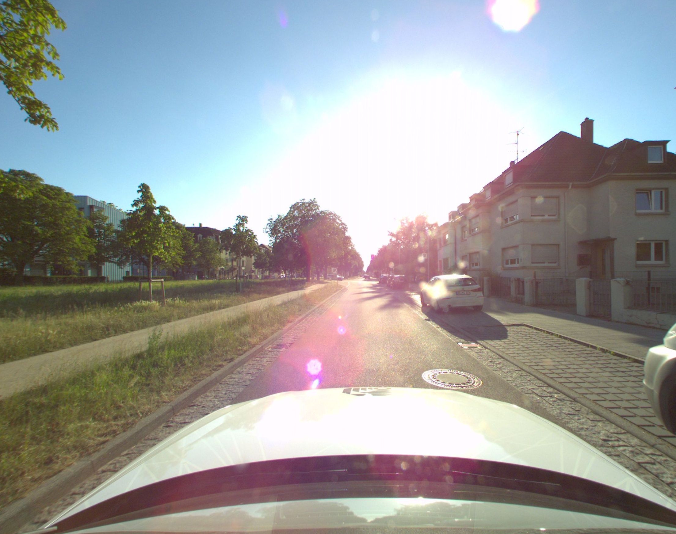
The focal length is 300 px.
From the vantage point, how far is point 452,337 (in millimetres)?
7029

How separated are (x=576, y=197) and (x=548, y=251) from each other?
3.78 metres

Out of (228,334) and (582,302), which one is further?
(582,302)

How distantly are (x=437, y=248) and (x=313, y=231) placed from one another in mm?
17123

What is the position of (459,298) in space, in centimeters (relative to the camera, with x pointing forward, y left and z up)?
(1061, -452, -114)

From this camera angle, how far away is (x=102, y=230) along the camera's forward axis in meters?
38.8

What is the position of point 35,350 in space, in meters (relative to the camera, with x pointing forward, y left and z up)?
(5.78, 5.37, -1.48)

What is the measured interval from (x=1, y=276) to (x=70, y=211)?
10.3m

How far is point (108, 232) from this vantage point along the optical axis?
146 ft

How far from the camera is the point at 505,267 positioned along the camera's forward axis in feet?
67.0

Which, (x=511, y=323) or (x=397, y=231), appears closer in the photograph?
(x=511, y=323)

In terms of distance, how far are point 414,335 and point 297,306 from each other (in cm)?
639

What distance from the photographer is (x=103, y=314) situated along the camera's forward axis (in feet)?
28.3

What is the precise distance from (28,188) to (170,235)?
17.7 feet

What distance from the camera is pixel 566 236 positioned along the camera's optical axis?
58.2ft

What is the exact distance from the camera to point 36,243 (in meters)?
29.7

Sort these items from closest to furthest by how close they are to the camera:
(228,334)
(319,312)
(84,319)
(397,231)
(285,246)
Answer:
(228,334)
(84,319)
(319,312)
(285,246)
(397,231)

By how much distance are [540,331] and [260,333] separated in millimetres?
6944

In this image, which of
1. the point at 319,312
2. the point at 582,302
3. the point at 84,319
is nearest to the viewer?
the point at 84,319

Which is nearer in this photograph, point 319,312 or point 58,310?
point 58,310

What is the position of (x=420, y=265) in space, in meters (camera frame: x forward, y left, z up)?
(45.77, -13.19, 0.14)

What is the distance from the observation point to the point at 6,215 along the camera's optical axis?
27109mm

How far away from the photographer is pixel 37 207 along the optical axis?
2946cm
